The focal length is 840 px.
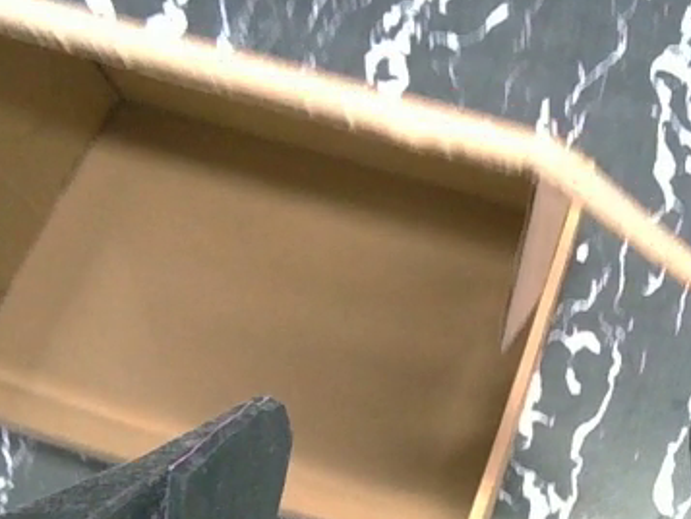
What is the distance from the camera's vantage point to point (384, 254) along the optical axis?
0.426 meters

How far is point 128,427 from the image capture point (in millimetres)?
408

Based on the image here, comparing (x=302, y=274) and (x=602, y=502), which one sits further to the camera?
(x=302, y=274)

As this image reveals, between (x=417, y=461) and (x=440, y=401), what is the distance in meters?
0.030

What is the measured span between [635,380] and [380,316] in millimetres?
127

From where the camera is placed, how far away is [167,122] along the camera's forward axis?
1.570 ft

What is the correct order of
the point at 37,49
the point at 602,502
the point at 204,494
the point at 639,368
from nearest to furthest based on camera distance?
the point at 204,494, the point at 602,502, the point at 639,368, the point at 37,49

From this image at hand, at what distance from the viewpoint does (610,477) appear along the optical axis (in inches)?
14.21

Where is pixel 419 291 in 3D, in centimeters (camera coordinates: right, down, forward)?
(3.7, 1.6, 41.5)

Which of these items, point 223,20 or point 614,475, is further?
point 223,20

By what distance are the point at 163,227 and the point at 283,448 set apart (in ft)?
1.026

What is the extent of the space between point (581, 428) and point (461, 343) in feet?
0.230

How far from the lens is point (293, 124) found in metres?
0.445

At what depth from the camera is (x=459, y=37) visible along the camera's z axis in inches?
18.84

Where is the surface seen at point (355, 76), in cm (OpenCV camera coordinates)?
(0.8, -10.0, 47.6)

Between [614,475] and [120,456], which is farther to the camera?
[120,456]

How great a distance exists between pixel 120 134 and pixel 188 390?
0.149 meters

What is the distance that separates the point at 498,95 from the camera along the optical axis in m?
0.458

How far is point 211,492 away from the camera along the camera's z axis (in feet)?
0.382

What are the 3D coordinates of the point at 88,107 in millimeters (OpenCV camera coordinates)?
(-126, -76, 468)

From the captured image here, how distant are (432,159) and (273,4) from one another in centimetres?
15.1

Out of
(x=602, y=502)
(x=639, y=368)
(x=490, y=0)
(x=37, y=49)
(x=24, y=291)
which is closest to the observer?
(x=602, y=502)

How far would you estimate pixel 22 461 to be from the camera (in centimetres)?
40.9
